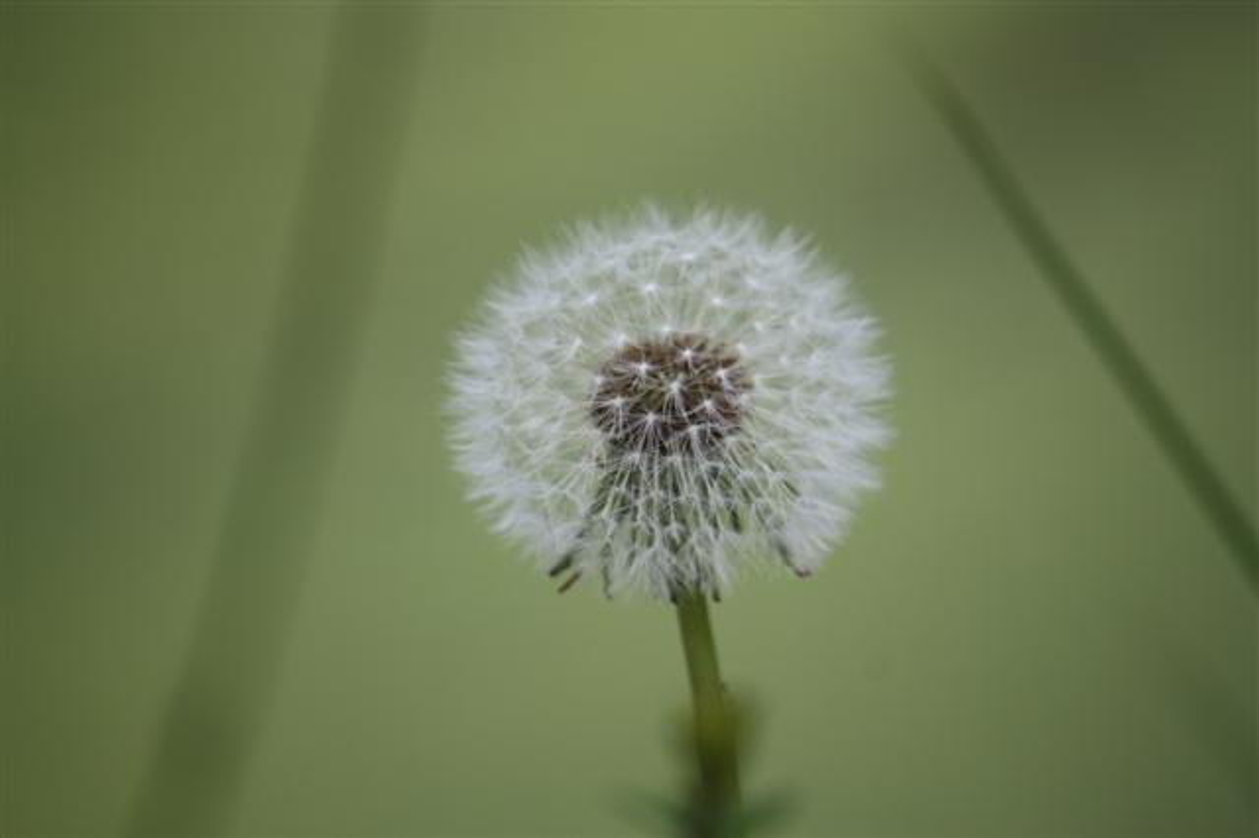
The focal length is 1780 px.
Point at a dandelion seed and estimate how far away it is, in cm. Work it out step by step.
Location: (669, 406)
Edge pixels: (453, 414), (882, 398)
Apparent size = sqrt((882 - 453)^2 + (414 - 398)^2) = 429 px
True size: about 4.4 cm
Depth = focal length * true size / apparent size = 1780 * 4.4 / 429 = 18.3 cm
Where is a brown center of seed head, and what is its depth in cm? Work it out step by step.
Location: (669, 396)
Edge pixels: (591, 408), (750, 382)
Apparent size = sqrt((750 - 591)^2 + (408 - 382)^2) = 161 px
True size: about 1.6 cm
Depth = focal length * true size / apparent size = 1780 * 1.6 / 161 = 17.7 cm
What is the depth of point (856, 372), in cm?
18.7
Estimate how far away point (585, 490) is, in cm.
17.7
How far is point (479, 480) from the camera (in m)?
0.18
